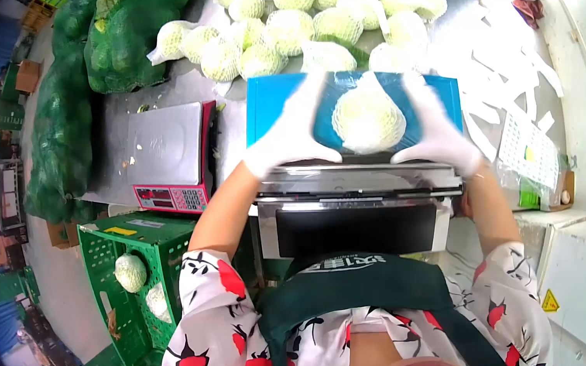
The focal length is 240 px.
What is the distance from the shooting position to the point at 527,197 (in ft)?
1.693

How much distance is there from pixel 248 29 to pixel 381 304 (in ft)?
2.213

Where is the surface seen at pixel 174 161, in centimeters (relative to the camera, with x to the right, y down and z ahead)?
(-32.1, -5.5, 58.7)

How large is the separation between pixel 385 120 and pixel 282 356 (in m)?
0.354

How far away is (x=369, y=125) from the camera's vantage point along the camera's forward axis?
35.5 cm

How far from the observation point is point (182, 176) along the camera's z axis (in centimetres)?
58.6

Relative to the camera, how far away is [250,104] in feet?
1.611

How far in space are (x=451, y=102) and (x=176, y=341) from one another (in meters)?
0.629

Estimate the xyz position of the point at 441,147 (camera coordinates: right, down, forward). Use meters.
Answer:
(0.226, -0.054, 0.310)

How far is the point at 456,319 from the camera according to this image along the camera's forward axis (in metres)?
0.182

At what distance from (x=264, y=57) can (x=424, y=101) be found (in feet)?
1.316

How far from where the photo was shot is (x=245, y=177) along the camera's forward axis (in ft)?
1.157

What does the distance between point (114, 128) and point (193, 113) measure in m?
0.493

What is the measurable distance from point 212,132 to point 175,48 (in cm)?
31.5

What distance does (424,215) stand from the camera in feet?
1.688

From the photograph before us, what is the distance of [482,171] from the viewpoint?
0.288m

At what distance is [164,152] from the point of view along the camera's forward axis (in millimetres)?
590

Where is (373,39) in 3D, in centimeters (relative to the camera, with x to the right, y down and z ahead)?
(23.2, -43.5, 59.7)
